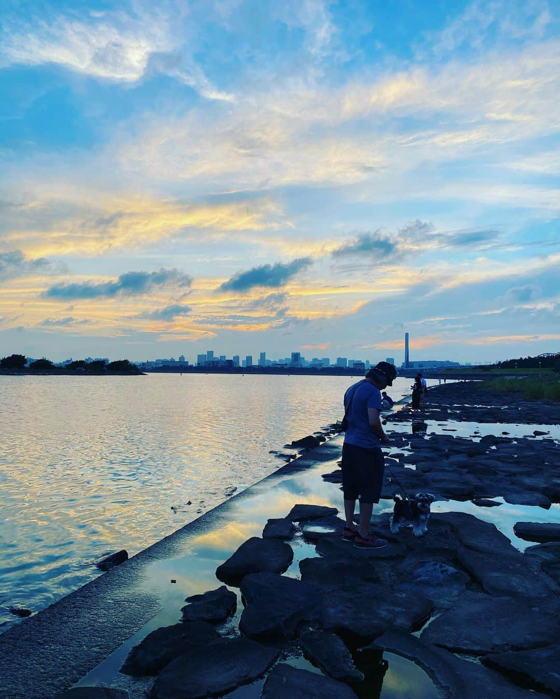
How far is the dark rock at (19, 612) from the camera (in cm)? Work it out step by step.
Endpoints: (9, 610), (32, 613)
Physical span ≈ 25.2 cm
Apparent span = √((32 - 9)² + (613 - 610)²) = 23 px
Focal length ≈ 520 px
Depth = focal length × physical span / apparent span = 520 × 25.2 / 23 = 569.7 cm
